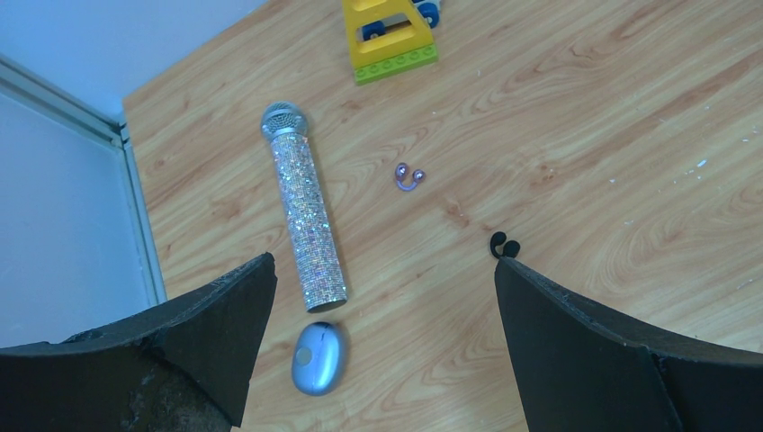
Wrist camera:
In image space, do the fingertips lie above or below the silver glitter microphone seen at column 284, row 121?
Below
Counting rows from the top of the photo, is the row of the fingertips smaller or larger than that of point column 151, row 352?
Smaller
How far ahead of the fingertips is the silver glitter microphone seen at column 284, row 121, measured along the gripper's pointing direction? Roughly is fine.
0.26 m
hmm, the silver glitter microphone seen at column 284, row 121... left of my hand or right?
Left
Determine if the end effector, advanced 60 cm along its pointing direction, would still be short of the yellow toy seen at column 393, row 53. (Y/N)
N
